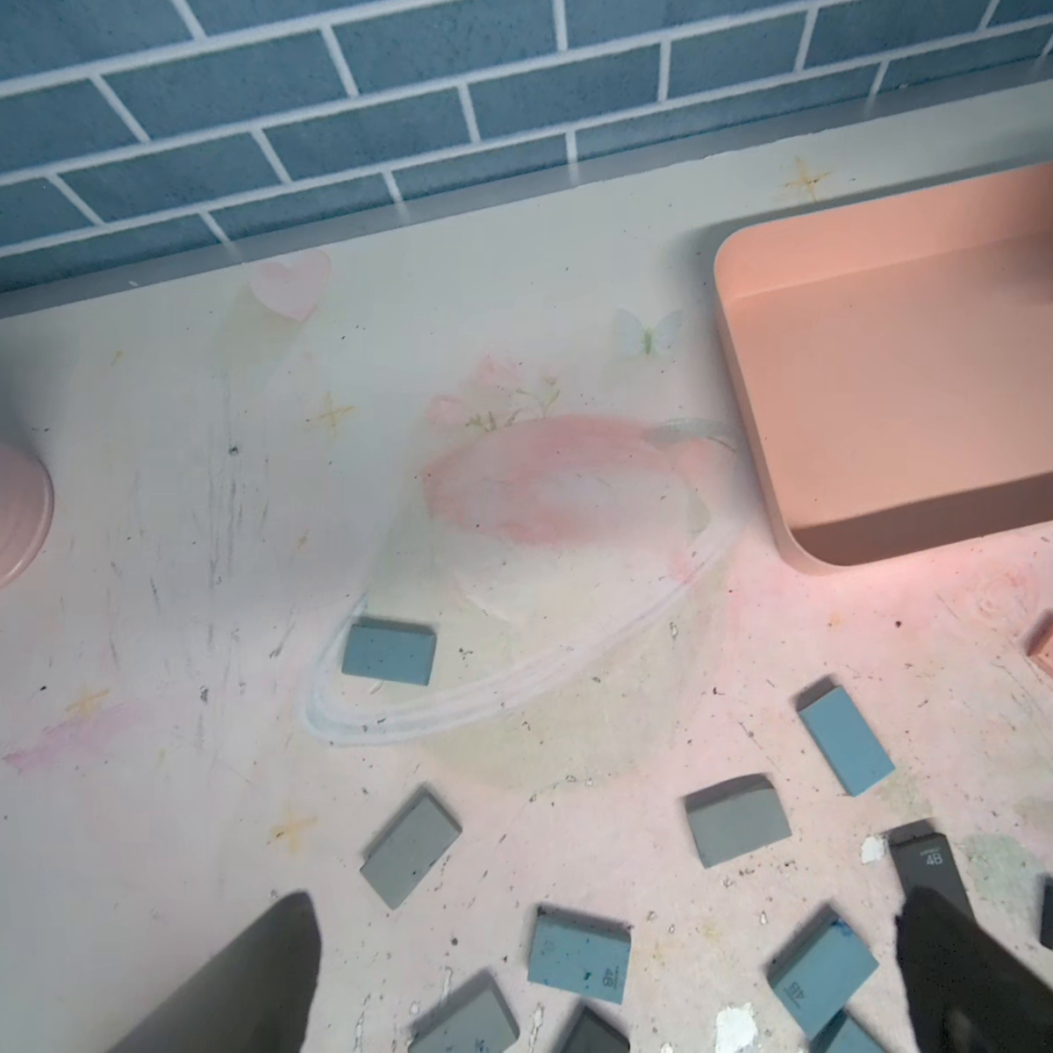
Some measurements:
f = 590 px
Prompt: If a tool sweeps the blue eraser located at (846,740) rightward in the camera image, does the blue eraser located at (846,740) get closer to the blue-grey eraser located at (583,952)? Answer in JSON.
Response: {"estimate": "no"}

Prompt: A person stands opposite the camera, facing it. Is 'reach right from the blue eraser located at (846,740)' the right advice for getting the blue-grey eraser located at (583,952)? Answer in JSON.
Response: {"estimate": "yes"}

